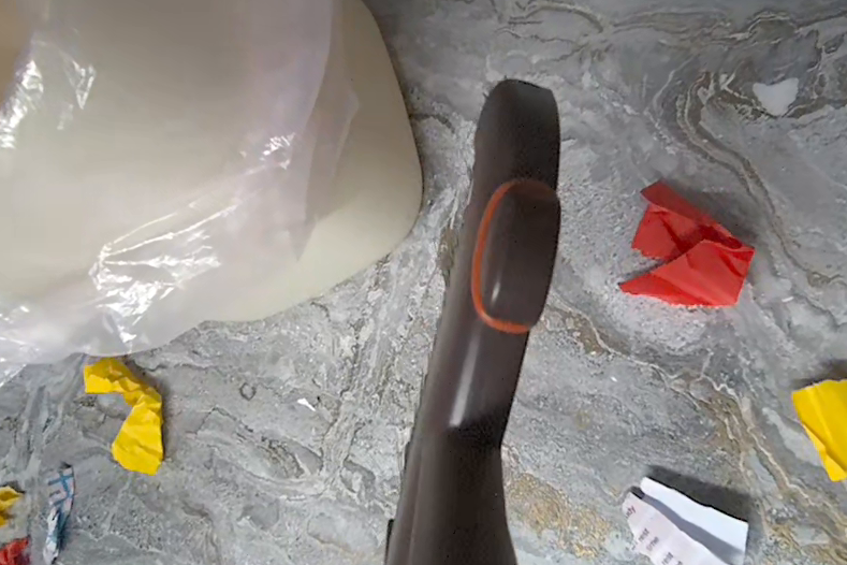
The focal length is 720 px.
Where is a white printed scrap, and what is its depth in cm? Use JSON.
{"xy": [689, 538], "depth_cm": 36.7}
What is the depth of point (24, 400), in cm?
61.1
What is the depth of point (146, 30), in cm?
23.2
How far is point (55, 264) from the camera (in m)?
0.270
